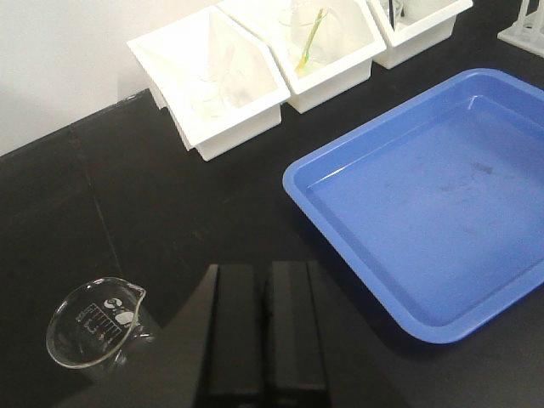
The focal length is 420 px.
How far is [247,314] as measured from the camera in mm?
93

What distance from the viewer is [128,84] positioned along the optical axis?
2.481ft

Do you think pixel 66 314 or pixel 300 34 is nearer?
pixel 66 314

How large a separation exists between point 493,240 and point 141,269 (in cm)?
38.4

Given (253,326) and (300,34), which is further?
(300,34)

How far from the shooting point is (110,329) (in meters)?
0.394

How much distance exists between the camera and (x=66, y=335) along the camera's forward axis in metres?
0.358

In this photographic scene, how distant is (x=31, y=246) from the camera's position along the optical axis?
559mm

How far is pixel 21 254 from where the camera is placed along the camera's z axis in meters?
0.554

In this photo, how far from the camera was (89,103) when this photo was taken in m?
0.744

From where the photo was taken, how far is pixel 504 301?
1.157 feet

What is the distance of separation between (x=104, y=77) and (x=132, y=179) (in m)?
0.236

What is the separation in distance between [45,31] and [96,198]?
0.280 m

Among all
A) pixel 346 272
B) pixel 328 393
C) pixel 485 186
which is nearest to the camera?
pixel 328 393

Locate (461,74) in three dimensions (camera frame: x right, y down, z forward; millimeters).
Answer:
(258, -153, 563)

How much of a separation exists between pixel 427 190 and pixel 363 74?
0.241 meters

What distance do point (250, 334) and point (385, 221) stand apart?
1.320 ft

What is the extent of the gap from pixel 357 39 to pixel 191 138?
291mm

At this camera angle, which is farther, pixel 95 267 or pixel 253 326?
pixel 95 267

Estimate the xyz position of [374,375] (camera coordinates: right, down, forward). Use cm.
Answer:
(1.9, 3.3, 7.5)

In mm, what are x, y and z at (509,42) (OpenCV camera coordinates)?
(366, -224, 643)

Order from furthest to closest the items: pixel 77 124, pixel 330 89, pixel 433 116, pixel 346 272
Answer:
1. pixel 77 124
2. pixel 330 89
3. pixel 433 116
4. pixel 346 272

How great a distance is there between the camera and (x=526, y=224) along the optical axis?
427 millimetres
